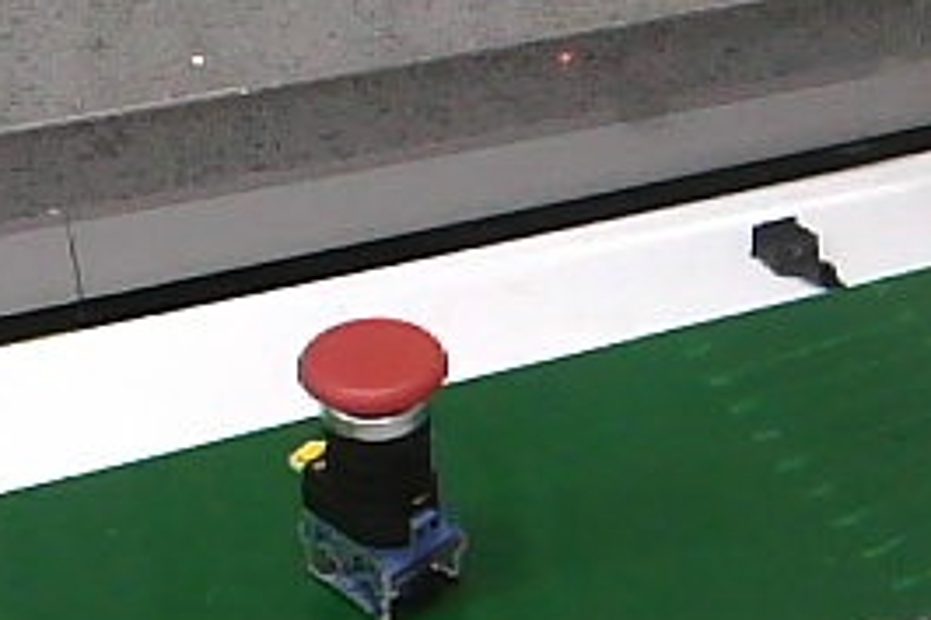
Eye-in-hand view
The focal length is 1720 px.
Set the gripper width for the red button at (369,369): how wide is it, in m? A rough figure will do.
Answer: About 0.04 m, judging by the image.
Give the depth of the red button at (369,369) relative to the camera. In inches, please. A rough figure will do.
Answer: Estimated at 17 in.
